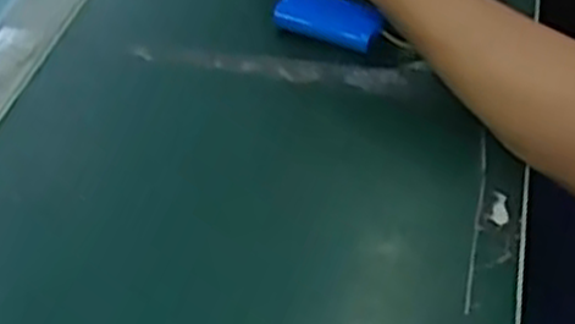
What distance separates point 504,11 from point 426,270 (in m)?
0.159

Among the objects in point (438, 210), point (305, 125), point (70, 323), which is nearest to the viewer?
point (70, 323)

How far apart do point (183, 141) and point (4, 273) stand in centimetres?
11.8

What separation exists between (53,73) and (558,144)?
0.981ft

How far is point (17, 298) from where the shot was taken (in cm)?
44.4

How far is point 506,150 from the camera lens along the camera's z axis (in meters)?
0.519

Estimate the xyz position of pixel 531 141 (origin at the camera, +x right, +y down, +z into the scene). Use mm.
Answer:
(132, -11, 501)

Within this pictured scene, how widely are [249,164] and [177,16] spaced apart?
6.63 inches

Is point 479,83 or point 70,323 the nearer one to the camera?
point 70,323

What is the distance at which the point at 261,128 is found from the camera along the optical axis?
0.522m

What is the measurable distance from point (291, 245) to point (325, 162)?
0.063 m

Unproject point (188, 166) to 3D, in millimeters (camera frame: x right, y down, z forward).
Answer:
(-52, 3, 497)

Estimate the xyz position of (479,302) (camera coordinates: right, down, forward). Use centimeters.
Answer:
(9.2, 6.7, 44.7)

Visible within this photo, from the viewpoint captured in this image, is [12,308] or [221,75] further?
[221,75]

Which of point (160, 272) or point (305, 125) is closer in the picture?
point (160, 272)

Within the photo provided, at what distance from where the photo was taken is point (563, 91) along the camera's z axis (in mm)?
485

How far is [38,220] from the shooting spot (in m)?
0.475

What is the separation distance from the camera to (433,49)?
0.527m

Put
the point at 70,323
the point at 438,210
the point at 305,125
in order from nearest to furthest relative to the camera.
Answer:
the point at 70,323 → the point at 438,210 → the point at 305,125

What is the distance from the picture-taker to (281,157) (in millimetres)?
507

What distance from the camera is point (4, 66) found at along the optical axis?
1.869ft

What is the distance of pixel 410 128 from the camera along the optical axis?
536 millimetres

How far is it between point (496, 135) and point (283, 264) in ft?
0.494
